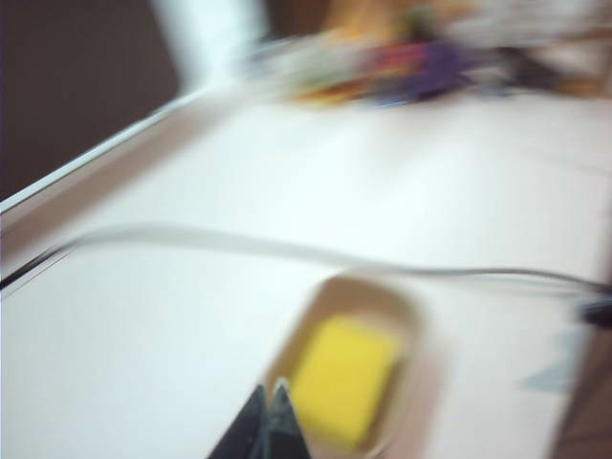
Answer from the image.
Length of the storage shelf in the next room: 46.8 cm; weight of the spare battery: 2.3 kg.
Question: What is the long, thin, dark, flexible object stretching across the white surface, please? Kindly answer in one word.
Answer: Cable

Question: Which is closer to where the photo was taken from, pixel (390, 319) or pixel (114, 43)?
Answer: pixel (390, 319)

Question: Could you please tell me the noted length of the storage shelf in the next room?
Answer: The storage shelf in the next room is noted as 46.8 cm long.

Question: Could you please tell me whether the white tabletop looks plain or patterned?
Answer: Plain, with no clear pattern

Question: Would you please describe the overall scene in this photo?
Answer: The photo is blurry and shows a white surface with a tan, rounded container holding a yellow block-like item. A dark cable stretches across the surface, and a pile of colourful items sits in the background. The dark tip of a gripper is visible at the bottom edge.

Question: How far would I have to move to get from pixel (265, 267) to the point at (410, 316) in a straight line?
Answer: ~18.8 cm

